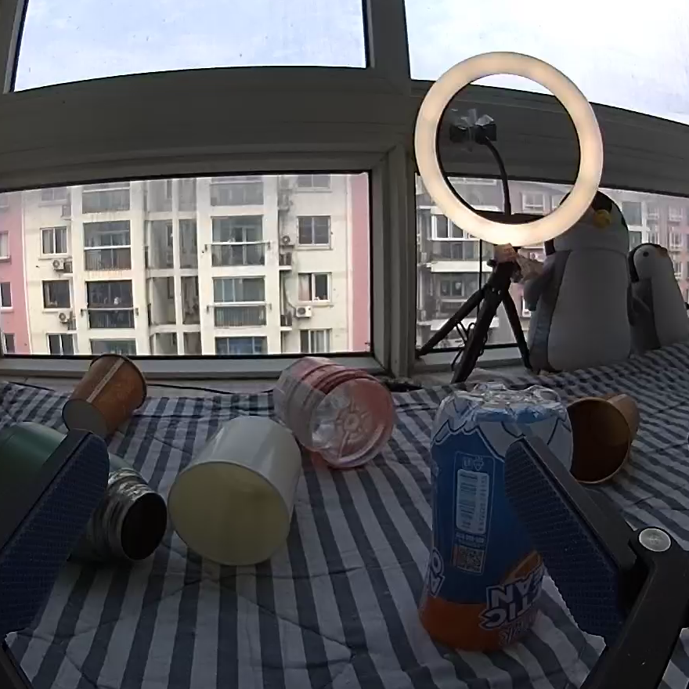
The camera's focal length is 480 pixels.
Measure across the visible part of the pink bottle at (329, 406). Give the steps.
True size ≈ 11.9 cm
Edges: (280, 374), (384, 443)
Size in the image = √((384 − 280)² + (443 − 374)²) = 125 px
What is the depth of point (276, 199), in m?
0.753
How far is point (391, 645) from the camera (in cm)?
19.2
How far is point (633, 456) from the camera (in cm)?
36.0
